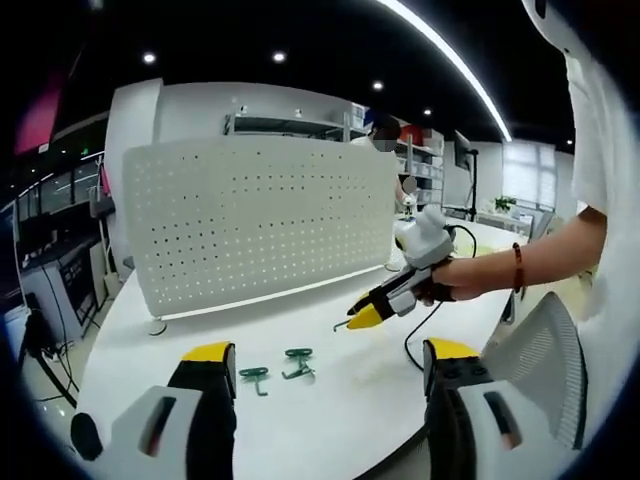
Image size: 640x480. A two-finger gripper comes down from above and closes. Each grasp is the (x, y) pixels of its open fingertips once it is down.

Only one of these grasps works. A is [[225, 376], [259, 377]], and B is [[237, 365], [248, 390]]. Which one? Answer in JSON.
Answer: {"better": "B", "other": "finger_hits_object"}

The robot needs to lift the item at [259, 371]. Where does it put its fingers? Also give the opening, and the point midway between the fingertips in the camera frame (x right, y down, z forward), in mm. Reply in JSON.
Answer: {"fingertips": [[234, 380], [275, 370]], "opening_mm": 67, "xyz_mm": [-107, 197, 262]}

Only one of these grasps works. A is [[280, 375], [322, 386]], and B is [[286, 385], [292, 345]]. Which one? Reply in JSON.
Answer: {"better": "B", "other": "misses"}

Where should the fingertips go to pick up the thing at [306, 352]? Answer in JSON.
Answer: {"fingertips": [[292, 364], [313, 363]]}

